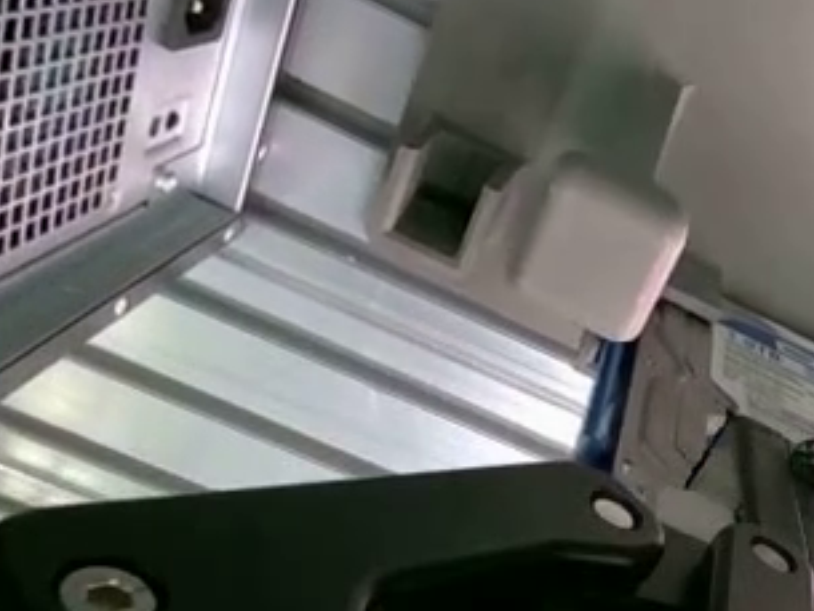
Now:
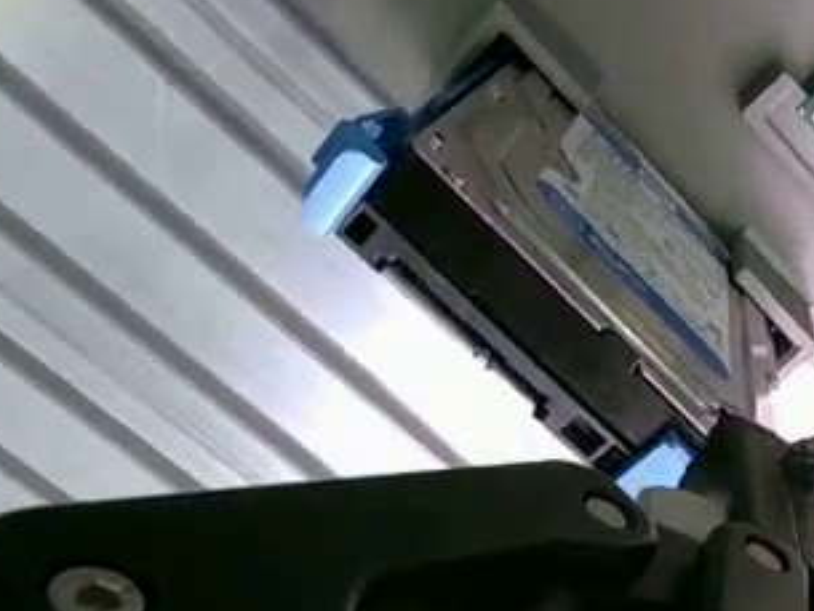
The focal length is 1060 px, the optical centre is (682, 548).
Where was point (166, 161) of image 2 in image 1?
[393, 447]
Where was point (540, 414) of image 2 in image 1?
out of view
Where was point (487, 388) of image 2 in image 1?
hidden
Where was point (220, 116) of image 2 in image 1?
[423, 400]
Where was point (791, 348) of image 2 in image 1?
out of view
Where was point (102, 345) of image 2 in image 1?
hidden
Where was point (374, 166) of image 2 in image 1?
hidden
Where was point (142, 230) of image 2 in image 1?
hidden
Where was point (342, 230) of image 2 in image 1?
hidden
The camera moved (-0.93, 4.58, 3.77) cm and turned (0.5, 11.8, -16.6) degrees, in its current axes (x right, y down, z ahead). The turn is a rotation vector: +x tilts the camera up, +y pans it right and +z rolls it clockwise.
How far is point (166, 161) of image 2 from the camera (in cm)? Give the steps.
Same point in image 1: (393, 447)
Lens distortion: small
With the camera's turn undone = (393, 447) rotated by (-0.5, -11.8, 16.6) degrees = (189, 331)
Parallax in y = 331 - 161 = 170 px
Pixels from centre = 331 - 548 = -217 px
Depth = (focal length · move down - pixels from centre · move ahead) / parallax = (1060 · 4.58 - (-217) · 3.77) / 170 = (4854.8 - (-818.09)) / 170 = 5672.89 / 170 = 33.4 cm
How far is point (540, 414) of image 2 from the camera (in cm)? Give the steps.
Same point in image 1: out of view, so can't triangulate
Depth by eye ≈ 20.2 cm
